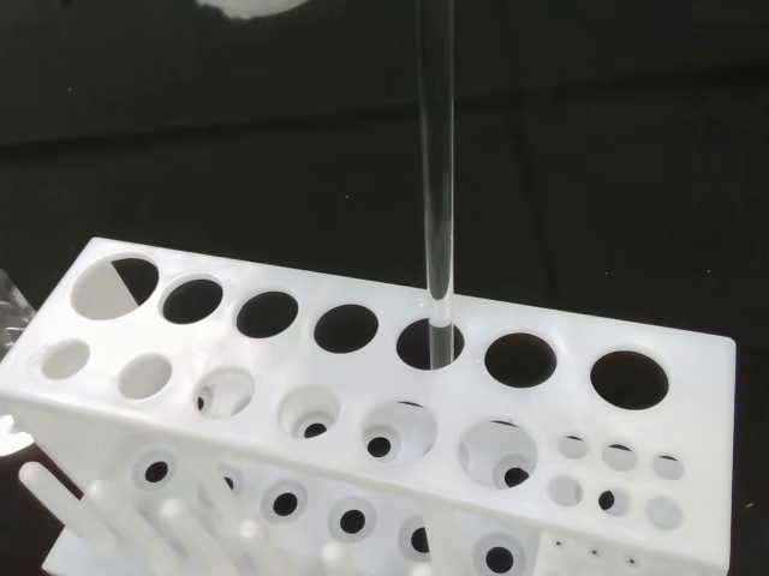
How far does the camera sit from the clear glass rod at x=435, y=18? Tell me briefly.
It's roughly 154mm from the lens.

